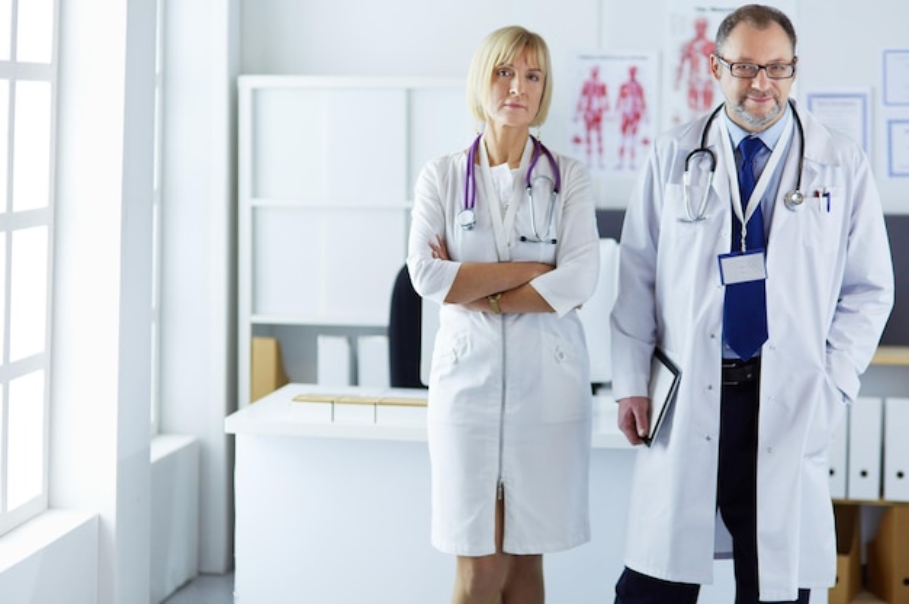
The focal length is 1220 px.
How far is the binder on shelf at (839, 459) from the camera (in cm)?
436.7
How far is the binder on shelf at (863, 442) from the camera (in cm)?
434.4
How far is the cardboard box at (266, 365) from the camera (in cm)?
484.0
